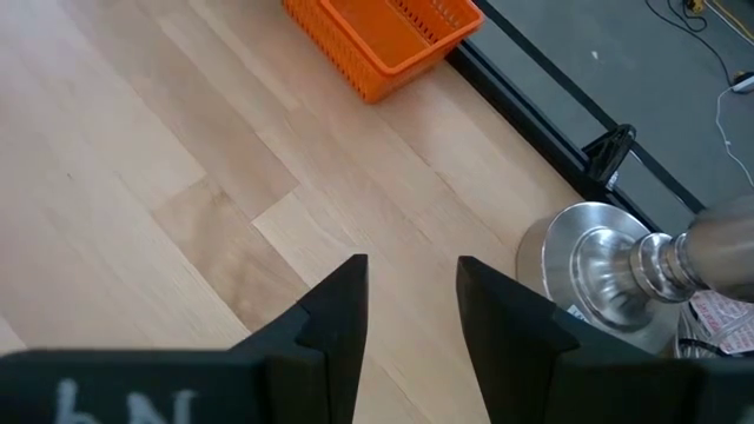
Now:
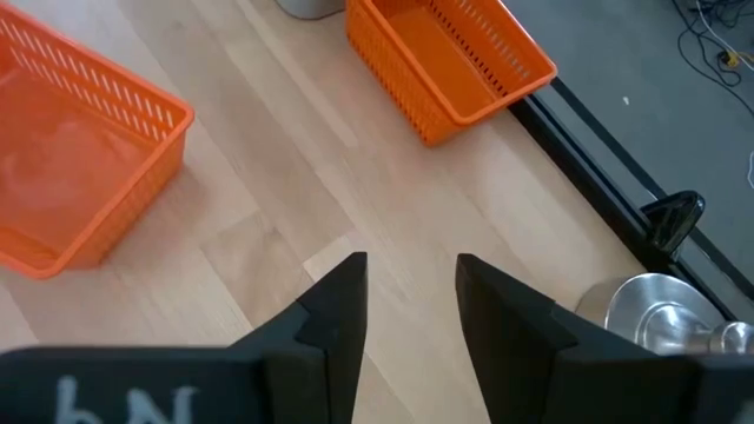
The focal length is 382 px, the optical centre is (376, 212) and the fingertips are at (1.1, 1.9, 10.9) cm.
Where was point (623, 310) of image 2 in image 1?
[559, 238]
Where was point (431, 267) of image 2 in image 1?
[377, 216]
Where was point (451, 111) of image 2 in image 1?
[377, 62]
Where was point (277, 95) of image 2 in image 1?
[214, 64]
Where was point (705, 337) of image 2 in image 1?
[626, 251]
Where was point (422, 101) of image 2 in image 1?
[354, 57]
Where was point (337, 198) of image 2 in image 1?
[281, 158]
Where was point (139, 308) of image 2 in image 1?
[93, 272]
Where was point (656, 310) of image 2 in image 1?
[590, 234]
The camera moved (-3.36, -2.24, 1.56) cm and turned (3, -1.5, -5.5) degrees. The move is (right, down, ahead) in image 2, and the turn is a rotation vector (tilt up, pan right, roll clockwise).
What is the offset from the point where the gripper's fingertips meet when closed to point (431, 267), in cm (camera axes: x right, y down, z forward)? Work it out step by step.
Same point in image 1: (377, 216)
Lens distortion: small
With the camera's turn undone = (377, 216) rotated by (-3, 1.5, 5.5) degrees = (386, 237)
Parallax in x = 386 - 431 = -45 px
Pixels from centre = 386 - 376 = 10 px
Depth = (focal length · move right - pixels from centre · move ahead) / parallax = (382 · (-3.36) - 10 · 1.56) / (-45) = (-1283.52 - 15.6) / (-45) = -1299.12 / (-45) = 28.9 cm
Right of the camera = (x - centre x) · depth / focal length = (431 - 376) · 28.9 / 382 = 4.2 cm
Down from the camera = (y - centre y) · depth / focal length = (267 - 212) · 28.9 / 382 = 4.2 cm
From the fingertips = (right, down, depth) - fingertips = (4.2, 4.2, 28.9) - (1.1, 1.9, 10.9) = (3.1, 2.3, 18.0) cm
If I closed now, would that point be between the fingertips? no
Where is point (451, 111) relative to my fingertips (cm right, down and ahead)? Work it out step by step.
Same point in image 1: (377, 62)
Lens distortion: small
With the camera's turn undone = (377, 62) rotated by (-3, 1.5, 5.5) degrees = (400, 86)
Parallax in x = 400 - 451 = -51 px
Pixels from centre = 400 - 376 = 24 px
Depth = (focal length · move right - pixels from centre · move ahead) / parallax = (382 · (-3.36) - 24 · 1.56) / (-51) = (-1283.52 - 37.44) / (-51) = -1320.96 / (-51) = 25.9 cm
Right of the camera = (x - centre x) · depth / focal length = (451 - 376) · 25.9 / 382 = 5.1 cm
Down from the camera = (y - centre y) · depth / focal length = (111 - 212) · 25.9 / 382 = -6.8 cm
From the fingertips = (right, down, depth) - fingertips = (5.1, -6.8, 25.9) - (1.1, 1.9, 10.9) = (4.0, -8.7, 15.0) cm
If I closed now, would that point be between the fingertips? no
